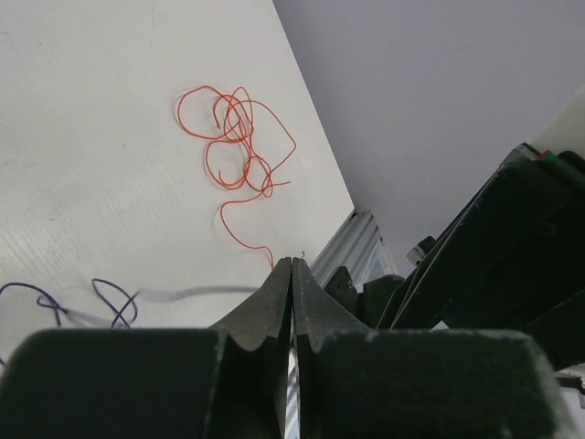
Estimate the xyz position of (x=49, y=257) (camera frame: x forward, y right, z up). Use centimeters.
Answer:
(27.8, -17.8, -2.1)

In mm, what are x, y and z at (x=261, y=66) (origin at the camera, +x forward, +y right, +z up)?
(570, -32, 260)

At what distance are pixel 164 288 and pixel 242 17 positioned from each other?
44.1 cm

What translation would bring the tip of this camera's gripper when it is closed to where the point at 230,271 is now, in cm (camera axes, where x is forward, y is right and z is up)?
(27.4, -5.9, -3.2)

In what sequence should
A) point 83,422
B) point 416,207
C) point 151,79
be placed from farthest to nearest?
point 416,207
point 151,79
point 83,422

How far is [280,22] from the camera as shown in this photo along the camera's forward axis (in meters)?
0.648

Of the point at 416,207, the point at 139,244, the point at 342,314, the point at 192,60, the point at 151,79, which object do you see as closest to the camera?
the point at 342,314

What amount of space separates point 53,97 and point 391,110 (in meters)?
0.569

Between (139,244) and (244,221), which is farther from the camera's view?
(244,221)

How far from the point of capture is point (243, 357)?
0.043 m

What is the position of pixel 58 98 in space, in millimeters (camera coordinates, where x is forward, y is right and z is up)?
(308, -190, 112)

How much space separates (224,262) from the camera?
0.418 m

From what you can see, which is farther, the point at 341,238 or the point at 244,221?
the point at 341,238

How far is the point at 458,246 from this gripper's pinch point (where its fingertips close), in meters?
0.070

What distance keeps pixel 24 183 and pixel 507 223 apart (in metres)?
0.315

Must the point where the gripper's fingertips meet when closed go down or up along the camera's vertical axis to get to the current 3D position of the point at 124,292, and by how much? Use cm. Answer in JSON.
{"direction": "down", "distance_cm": 3.8}

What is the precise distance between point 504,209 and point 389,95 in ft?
2.053

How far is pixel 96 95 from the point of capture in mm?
336

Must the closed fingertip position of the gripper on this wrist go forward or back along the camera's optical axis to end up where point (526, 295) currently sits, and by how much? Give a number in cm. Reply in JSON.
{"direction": "back", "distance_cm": 2.7}

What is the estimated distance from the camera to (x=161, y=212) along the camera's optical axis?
36.4cm

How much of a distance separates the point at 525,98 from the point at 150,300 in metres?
0.648

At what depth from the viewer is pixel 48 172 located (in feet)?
0.952

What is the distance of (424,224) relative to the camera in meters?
0.758

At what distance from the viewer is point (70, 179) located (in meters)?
0.303

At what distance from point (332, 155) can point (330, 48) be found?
20.8 centimetres

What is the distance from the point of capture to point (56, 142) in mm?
300

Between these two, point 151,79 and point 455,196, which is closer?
point 151,79
